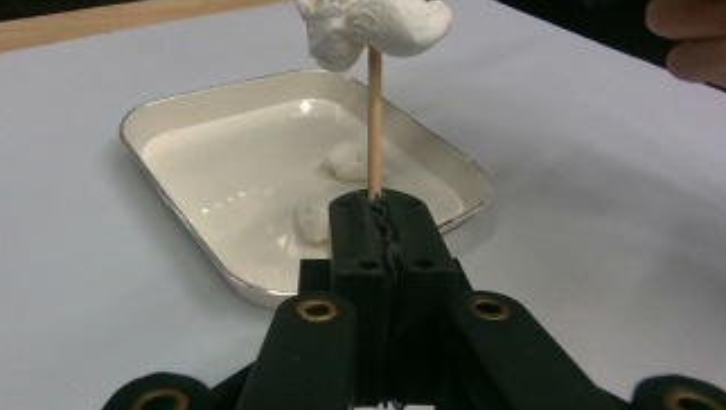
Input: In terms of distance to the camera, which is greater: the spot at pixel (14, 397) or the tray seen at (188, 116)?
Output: the tray seen at (188, 116)
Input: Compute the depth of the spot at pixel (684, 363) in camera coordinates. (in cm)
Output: I'd estimate 21.5 centimetres.
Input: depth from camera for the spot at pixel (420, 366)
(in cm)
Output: Approximately 8.1 centimetres.
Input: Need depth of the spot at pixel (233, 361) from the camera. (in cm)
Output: 17.3 centimetres or so.
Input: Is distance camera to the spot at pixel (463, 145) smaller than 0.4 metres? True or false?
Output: true
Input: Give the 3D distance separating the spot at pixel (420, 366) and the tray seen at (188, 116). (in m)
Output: Roughly 0.231 metres.
